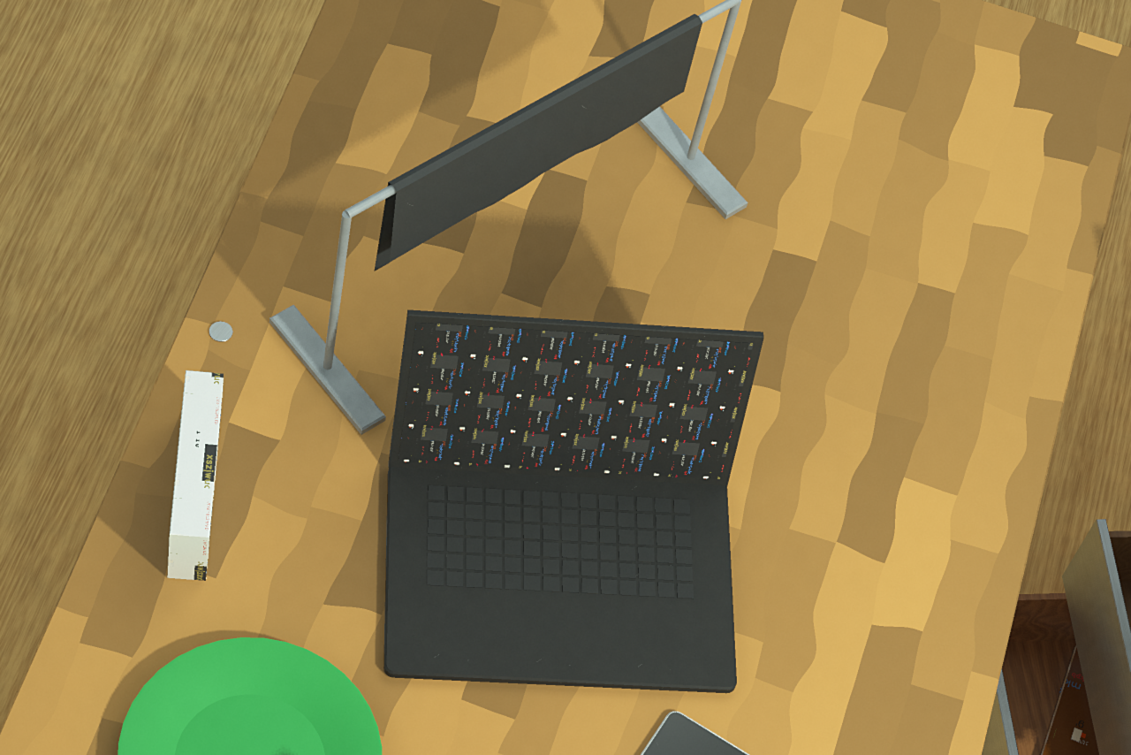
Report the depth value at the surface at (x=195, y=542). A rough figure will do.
Around 2.8 m.
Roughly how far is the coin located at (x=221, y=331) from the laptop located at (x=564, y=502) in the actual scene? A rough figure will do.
Around 0.4 m.
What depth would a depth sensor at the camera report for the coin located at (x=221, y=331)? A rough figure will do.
Around 3.0 m.
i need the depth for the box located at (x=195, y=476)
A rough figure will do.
Around 2.8 m.
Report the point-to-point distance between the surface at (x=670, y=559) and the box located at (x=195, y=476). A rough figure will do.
Around 0.5 m.
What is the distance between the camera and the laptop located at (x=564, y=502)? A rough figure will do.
Around 2.9 m.
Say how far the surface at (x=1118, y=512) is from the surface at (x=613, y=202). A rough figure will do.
Around 1.0 m.
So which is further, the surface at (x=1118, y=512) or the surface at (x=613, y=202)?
The surface at (x=1118, y=512).
